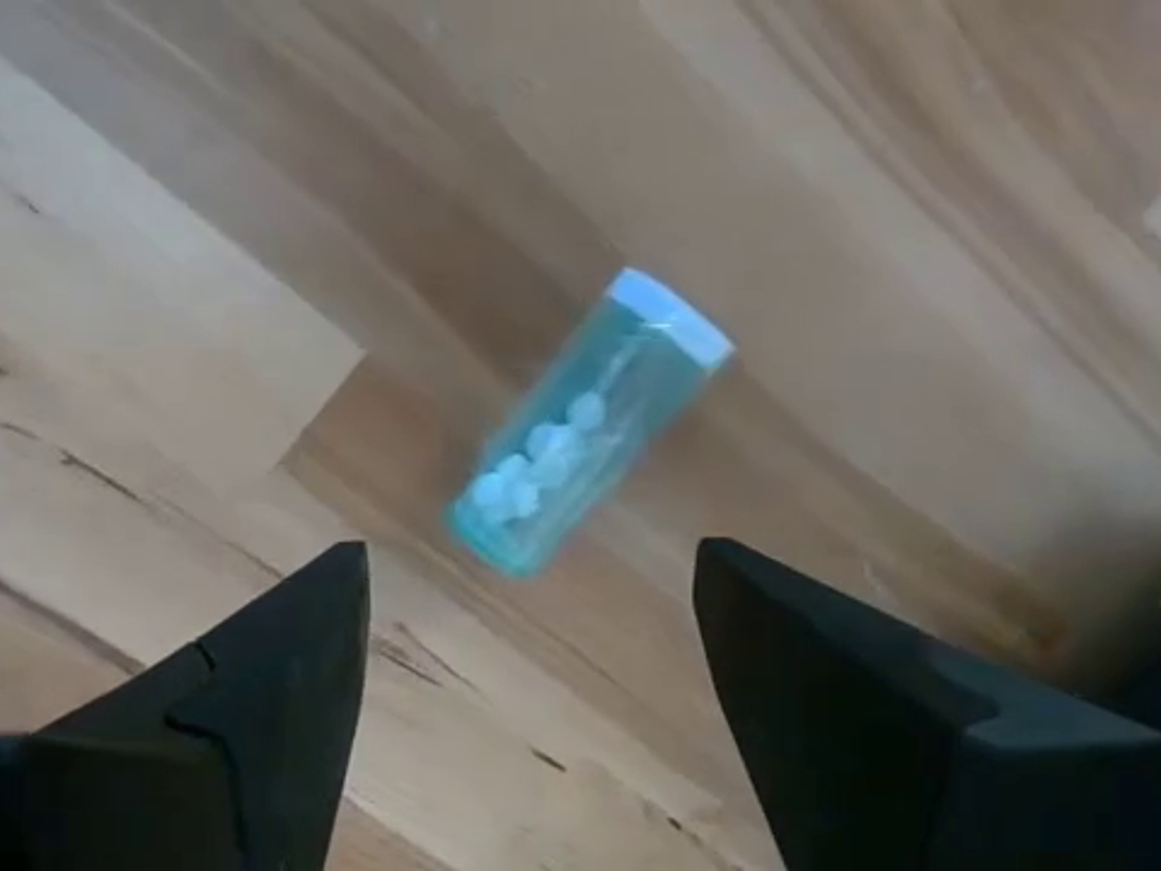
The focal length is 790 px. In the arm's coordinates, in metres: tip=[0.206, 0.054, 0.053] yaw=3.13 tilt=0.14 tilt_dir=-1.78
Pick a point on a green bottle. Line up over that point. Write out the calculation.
Green bottle: pixel (588, 422)
Spot straight below the gripper: (514, 465)
Error right in the image ≈ 0.015 m
Error up in the image ≈ 0.009 m
Image right, in the arm's axes = (cos(yaw), sin(yaw)) = (cos(3.13), sin(3.13)) = (-1.000, 0.012)
Image up, in the arm's axes = (-sin(yaw), cos(yaw)) = (-0.012, -1.000)
Move = error right × image right + error up × image up = 0.015 × (-1.000, 0.012) + 0.009 × (-0.012, -1.000) = (-0.015, -0.009) m
Goal = tip + move = (0.206, 0.054) + (-0.015, -0.009) = (0.191, 0.045) m
Length of the move = √((-0.015)² + (-0.009)²) = 0.017 m
Lined up already (within 0.02 m)? 0.017 < 0.02, so yes
